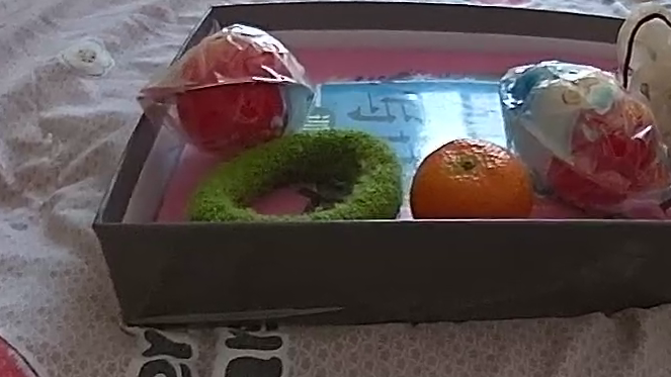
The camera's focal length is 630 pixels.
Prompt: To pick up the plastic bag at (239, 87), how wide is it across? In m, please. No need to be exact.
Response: 0.05 m.

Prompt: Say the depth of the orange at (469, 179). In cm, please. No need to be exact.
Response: 19 cm.

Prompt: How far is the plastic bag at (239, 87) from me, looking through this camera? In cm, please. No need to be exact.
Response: 21 cm.

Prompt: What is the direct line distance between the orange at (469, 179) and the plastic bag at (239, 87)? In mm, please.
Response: 89 mm.

